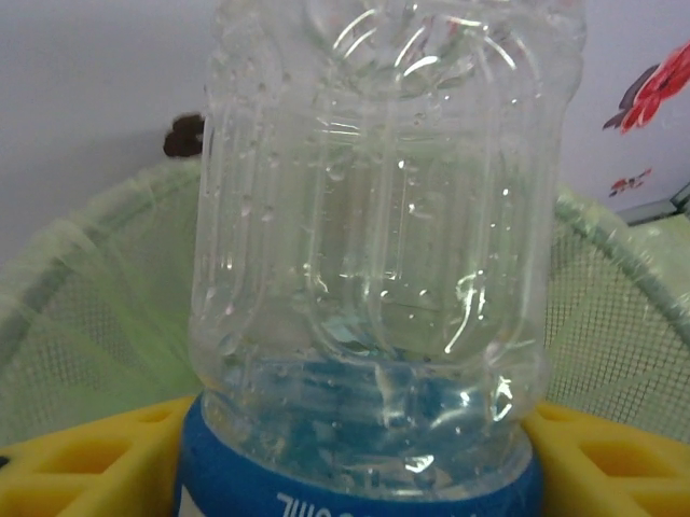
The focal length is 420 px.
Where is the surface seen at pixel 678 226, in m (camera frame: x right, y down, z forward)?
(0.501, -0.047, 0.629)

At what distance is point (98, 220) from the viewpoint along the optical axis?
159mm

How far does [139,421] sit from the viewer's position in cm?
7.6

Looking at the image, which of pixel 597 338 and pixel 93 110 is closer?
pixel 597 338

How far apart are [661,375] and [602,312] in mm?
34

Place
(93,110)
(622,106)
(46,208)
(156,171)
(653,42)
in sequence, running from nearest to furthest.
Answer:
(156,171), (93,110), (46,208), (653,42), (622,106)

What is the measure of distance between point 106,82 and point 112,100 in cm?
1.2

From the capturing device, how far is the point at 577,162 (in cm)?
48.3

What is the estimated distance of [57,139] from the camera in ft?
0.813

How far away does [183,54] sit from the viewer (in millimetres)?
236

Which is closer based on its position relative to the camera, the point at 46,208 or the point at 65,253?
the point at 65,253

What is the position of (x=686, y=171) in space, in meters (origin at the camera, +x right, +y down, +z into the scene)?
(0.501, -0.127, 0.616)

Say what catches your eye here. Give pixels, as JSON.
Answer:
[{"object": "clear blue-labelled bottle", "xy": [377, 270]}]

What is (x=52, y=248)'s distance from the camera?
0.487 ft

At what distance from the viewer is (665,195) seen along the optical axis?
2.176 feet

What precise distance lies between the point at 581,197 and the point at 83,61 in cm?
25.9

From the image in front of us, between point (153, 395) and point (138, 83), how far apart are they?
17.3 cm

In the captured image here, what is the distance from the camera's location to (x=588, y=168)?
504mm
